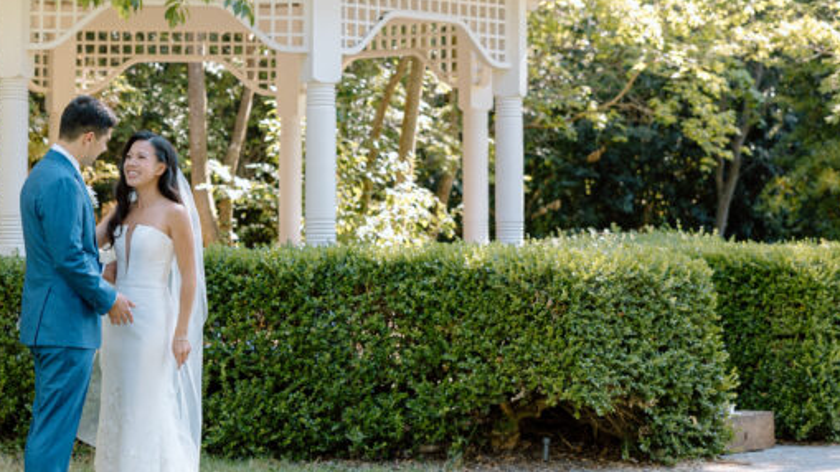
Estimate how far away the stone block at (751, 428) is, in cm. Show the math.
Edge pixels: (727, 443), (775, 443)
Physical span ≈ 31.0 cm
Apparent span = 775 - 727 = 48 px
Focal length ≈ 1610 px
Depth = focal length · physical span / apparent span = 1610 · 31.0 / 48 = 1039.8 cm
